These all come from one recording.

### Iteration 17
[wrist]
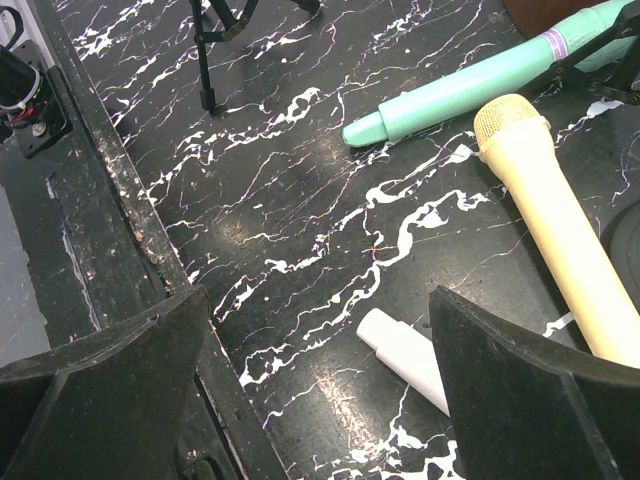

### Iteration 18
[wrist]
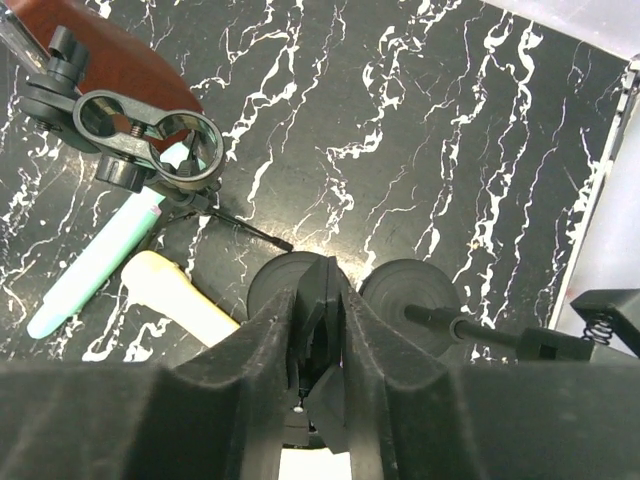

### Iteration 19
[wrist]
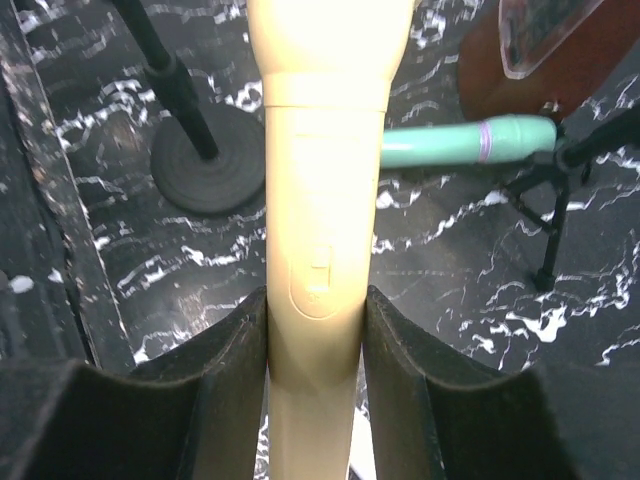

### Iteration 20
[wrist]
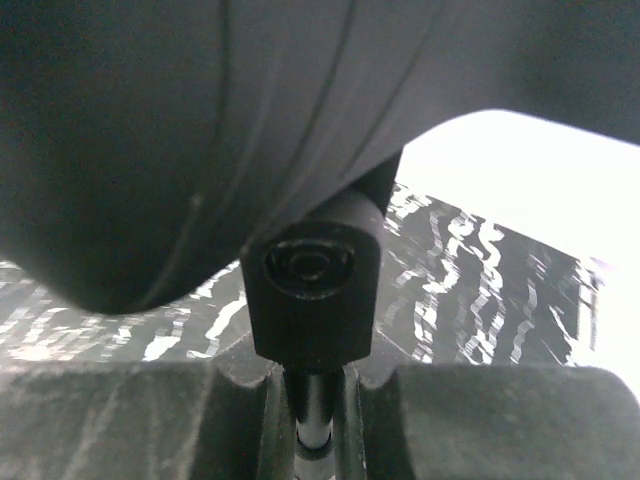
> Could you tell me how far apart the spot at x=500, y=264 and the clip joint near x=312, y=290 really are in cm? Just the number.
47.4
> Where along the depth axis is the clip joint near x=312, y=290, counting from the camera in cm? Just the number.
6.4
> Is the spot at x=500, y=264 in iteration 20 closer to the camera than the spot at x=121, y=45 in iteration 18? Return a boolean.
false
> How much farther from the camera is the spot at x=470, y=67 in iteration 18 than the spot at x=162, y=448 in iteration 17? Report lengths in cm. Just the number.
33.2
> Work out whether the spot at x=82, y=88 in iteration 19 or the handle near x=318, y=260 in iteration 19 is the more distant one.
spot at x=82, y=88 in iteration 19
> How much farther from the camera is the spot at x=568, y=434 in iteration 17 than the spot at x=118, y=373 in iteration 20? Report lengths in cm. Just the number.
3.2
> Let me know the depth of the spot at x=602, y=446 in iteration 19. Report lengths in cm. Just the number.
3.0
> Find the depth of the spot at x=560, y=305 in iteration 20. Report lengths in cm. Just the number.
45.5
